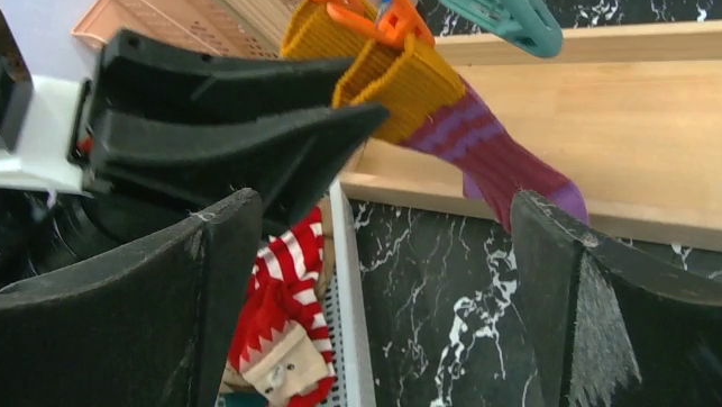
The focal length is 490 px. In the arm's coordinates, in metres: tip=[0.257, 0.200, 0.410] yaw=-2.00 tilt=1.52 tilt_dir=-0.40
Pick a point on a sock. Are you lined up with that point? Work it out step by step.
Sock: pixel (495, 150)
Where the gripper would land, going straight down: (593, 393)
Offset right in the picture: about 0.008 m, after correcting for the viewing angle (in raw pixels, the point is left of the landing spot)
Offset up in the picture: about 0.094 m
Picture right, in the arm's axes = (cos(yaw), sin(yaw)) = (cos(-2.00), sin(-2.00)) = (-0.416, -0.909)
Picture up, in the arm's axes = (-sin(yaw), cos(yaw)) = (0.909, -0.416)
Move = offset right * picture right + offset up * picture up = 0.008 * (-0.416, -0.909) + 0.094 * (0.909, -0.416) = (0.082, -0.046) m
Target = tip + move = (0.257, 0.200) + (0.082, -0.046) = (0.339, 0.154) m
Distance to move = sqrt(0.082^2 + (-0.046)^2) = 0.094 m
Lined up (within 0.02 m)? 0.094 >= 0.02, so no
